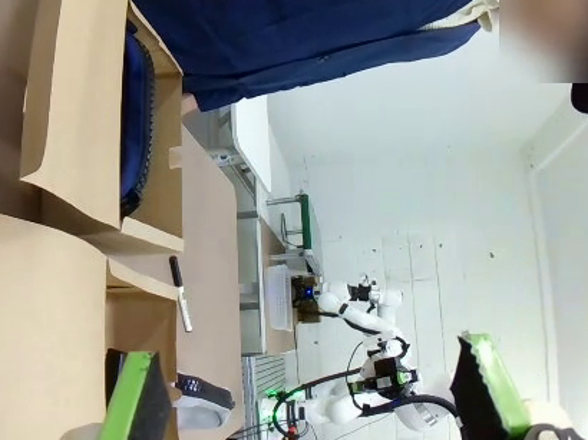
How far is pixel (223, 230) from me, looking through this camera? Maybe 1138 mm.
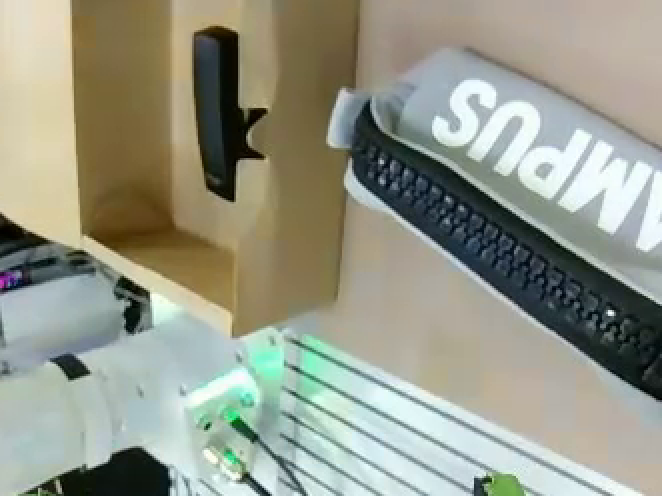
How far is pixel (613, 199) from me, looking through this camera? Maybe 291 mm.
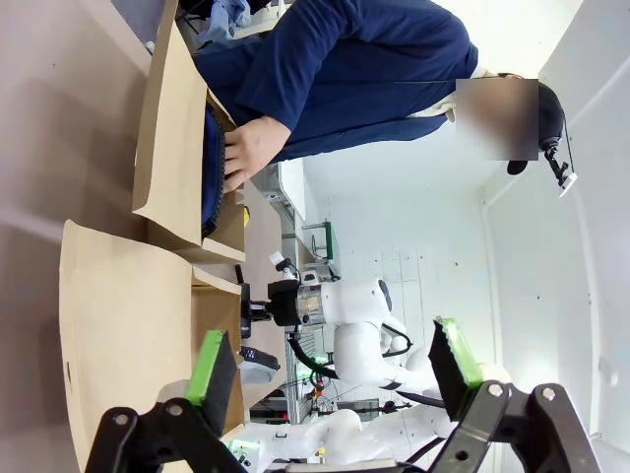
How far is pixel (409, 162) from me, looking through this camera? Maybe 3532 mm.
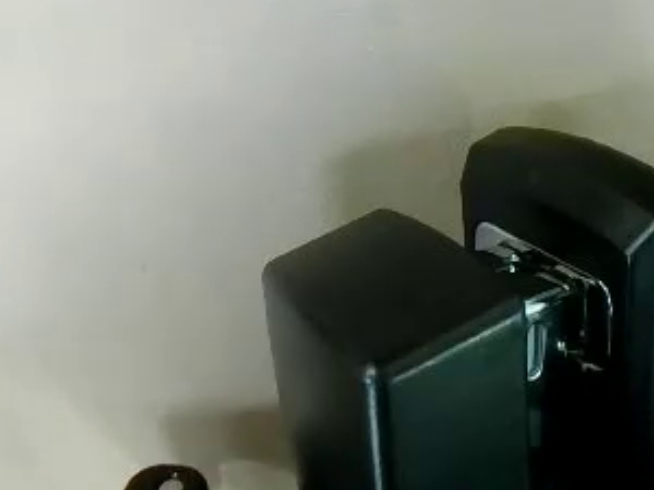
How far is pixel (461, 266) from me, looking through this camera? Maybe 84 mm.
